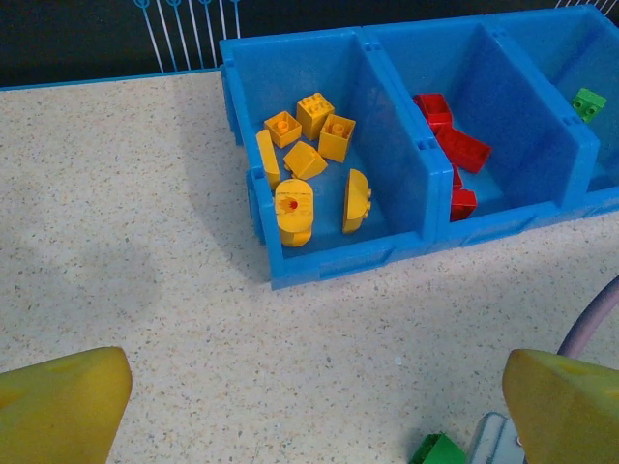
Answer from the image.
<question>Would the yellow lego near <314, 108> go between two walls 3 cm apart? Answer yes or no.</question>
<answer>No.</answer>
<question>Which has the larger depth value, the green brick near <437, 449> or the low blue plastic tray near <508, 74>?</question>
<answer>The low blue plastic tray.</answer>
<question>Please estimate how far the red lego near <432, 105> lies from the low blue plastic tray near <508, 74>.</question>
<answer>9.7 cm.</answer>
